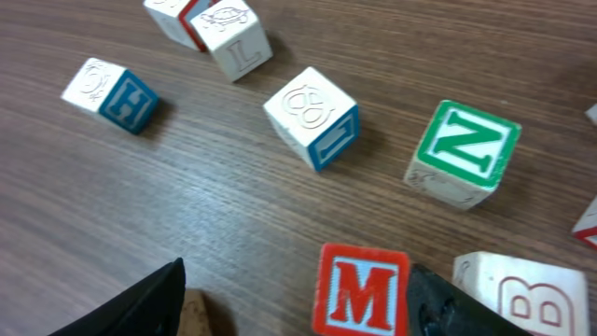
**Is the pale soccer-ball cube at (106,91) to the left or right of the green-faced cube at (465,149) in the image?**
Left

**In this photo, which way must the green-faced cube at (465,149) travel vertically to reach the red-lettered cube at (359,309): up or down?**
Down

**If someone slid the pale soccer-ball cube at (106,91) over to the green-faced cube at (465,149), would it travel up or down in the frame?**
Down

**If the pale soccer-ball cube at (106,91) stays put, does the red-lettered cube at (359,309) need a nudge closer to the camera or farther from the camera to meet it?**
Farther

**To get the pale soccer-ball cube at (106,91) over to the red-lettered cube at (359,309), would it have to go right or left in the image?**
Right

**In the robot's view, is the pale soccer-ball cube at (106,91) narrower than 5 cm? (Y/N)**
Y

